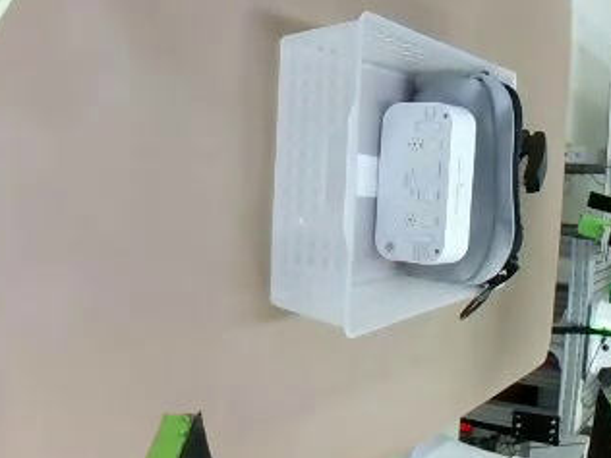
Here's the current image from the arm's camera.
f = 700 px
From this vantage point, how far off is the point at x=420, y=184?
From the lens, the point at x=420, y=184 is about 57.8 centimeters away.
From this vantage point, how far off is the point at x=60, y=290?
From the lens, the point at x=60, y=290 is about 36.1 centimeters away.
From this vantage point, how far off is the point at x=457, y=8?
From the lens, the point at x=457, y=8 is about 71.6 centimeters away.
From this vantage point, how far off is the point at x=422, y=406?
From the lens, the point at x=422, y=406 is about 72.8 centimeters away.
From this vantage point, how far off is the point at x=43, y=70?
From the lens, the point at x=43, y=70 is about 34.0 centimeters away.
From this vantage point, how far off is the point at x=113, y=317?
From the lens, the point at x=113, y=317 is about 39.1 centimeters away.
